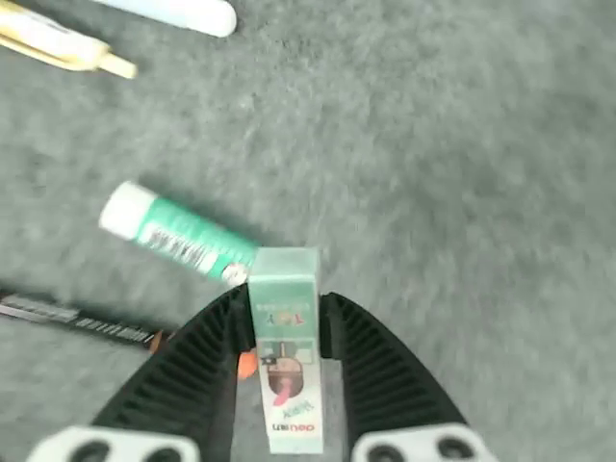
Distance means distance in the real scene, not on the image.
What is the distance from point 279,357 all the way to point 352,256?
0.248 ft

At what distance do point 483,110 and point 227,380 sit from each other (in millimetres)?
137

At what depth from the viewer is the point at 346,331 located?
0.112 meters

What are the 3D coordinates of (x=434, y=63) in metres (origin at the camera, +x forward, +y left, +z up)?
(0.162, -0.043, 0.063)

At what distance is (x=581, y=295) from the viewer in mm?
204

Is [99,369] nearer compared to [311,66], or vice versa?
[311,66]

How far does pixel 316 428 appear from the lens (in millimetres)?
135

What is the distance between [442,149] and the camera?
0.174 m

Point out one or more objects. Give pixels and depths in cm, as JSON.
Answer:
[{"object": "green glue stick", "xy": [178, 242], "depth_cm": 16.4}, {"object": "black marker", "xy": [67, 317], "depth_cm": 19.0}, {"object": "small green printed box", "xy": [285, 362], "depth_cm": 12.4}]

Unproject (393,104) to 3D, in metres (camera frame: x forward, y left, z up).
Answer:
(0.167, -0.029, 0.049)

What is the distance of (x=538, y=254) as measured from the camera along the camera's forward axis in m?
0.195

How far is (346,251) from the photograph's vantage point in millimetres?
189

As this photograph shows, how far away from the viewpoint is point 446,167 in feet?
0.582

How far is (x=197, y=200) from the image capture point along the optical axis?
177 millimetres

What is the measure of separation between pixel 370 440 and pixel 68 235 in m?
0.157

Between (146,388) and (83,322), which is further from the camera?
(83,322)

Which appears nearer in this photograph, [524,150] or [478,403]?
[524,150]

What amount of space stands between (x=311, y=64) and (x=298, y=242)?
0.233ft
